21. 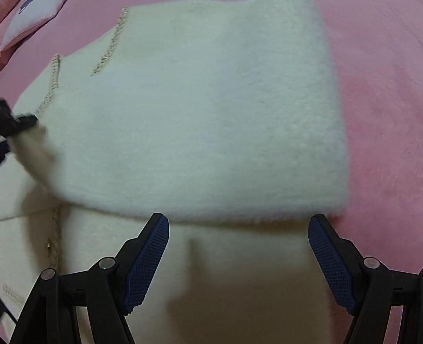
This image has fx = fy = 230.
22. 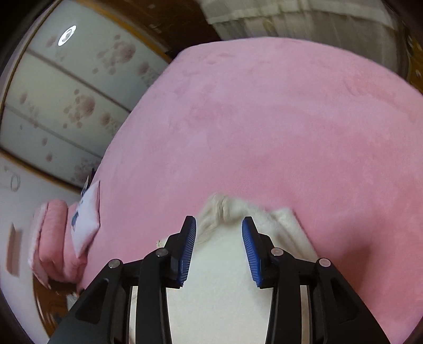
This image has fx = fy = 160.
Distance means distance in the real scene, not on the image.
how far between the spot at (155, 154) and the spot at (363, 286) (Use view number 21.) Roughly 6 inches in a straight line.
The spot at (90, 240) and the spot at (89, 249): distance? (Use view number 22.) 2 inches
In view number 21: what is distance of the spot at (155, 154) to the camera Close to 6 inches.
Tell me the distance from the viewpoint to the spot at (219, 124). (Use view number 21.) Looks like 6 inches.
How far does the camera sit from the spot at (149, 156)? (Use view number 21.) Estimated at 7 inches.
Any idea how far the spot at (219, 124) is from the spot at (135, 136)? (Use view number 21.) My estimate is 3 inches.
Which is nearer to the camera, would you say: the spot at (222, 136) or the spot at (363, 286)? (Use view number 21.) It looks like the spot at (363, 286) is nearer.
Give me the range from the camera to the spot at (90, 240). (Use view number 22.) I'd estimate 28 inches.
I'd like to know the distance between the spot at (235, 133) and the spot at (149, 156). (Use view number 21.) 3 inches
